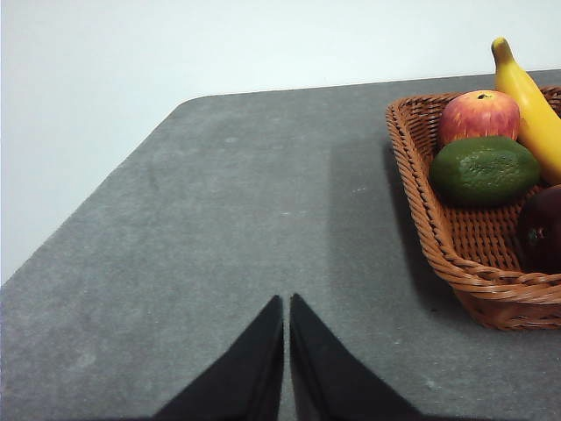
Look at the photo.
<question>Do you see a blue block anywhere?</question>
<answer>Nope.</answer>
<question>Check whether the distance from the camera to the spot at x=387, y=348 exceeds 6 inches.</question>
<answer>Yep.</answer>
<question>Does the photo show a banana?</question>
<answer>Yep.</answer>
<question>I need to know which of the spot at x=355, y=54 and the woven basket is farther from the camera. Answer in a sentence.</question>
<answer>It would be the spot at x=355, y=54.</answer>
<question>Locate the red apple with one point.</question>
<answer>x=479, y=114</answer>
<question>At which pixel can you see a plum, and how far away, in inches?</question>
<answer>x=543, y=229, 10.5 inches</answer>
